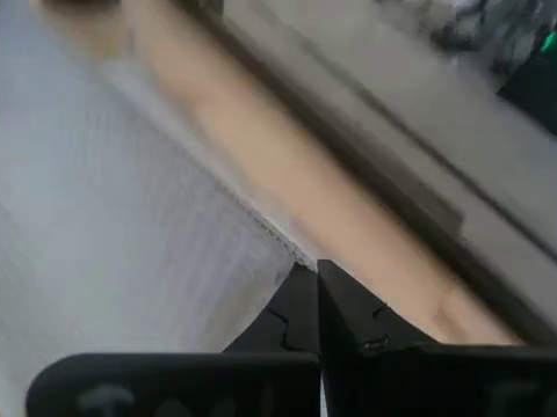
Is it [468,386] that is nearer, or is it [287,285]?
[468,386]

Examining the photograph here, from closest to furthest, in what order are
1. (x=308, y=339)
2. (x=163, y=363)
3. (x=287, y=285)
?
(x=163, y=363) → (x=308, y=339) → (x=287, y=285)

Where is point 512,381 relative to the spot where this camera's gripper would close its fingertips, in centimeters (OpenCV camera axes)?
(1.3, -0.3, -7.4)

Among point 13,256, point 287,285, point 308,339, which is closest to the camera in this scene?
point 308,339

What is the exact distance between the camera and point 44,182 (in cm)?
24.3

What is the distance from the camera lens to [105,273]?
0.726 feet

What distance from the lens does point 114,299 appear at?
0.21 m

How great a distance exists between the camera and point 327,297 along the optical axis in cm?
8.2

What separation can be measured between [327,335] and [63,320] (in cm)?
18.0

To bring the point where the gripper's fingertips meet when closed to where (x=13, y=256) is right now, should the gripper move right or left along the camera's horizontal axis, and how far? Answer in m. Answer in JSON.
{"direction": "left", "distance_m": 0.164}

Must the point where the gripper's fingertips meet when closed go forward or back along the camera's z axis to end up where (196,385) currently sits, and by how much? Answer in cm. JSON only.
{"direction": "back", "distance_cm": 7.4}

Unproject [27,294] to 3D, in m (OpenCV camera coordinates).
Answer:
(-0.141, 0.048, 0.207)

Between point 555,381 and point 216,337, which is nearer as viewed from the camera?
point 555,381

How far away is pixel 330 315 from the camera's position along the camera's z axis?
0.08 meters

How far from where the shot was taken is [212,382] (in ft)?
0.12

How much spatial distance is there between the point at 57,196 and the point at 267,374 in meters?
0.25

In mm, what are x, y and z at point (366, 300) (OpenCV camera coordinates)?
(18, 19, 79)

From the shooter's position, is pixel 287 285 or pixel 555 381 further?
pixel 287 285

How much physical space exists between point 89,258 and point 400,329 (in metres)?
0.21

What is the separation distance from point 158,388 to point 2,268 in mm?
230

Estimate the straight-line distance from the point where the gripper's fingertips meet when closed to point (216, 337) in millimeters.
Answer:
128

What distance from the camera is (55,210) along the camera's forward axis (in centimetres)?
23.5

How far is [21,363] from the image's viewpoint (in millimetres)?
187

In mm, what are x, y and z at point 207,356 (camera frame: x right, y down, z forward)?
(-7, 14, 36)

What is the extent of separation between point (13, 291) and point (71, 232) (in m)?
0.04

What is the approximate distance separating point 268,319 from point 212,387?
3.5cm

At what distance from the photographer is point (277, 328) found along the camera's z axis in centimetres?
6.6
